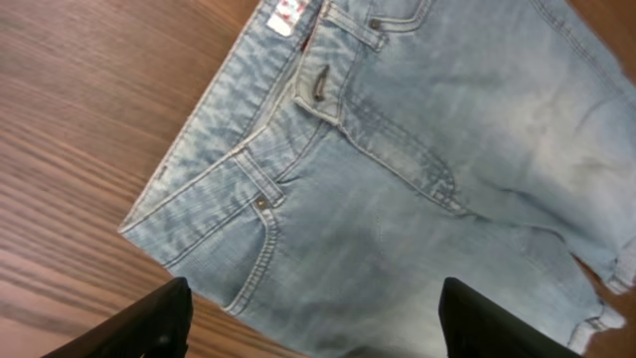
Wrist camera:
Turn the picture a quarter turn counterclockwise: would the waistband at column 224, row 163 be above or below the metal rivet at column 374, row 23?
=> below
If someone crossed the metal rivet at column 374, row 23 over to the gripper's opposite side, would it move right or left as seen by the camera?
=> left
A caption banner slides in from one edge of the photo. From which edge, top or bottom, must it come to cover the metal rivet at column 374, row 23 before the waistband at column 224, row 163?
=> top
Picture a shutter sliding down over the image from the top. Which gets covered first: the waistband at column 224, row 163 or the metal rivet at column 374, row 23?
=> the metal rivet
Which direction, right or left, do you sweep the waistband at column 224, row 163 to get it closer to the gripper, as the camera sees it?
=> right
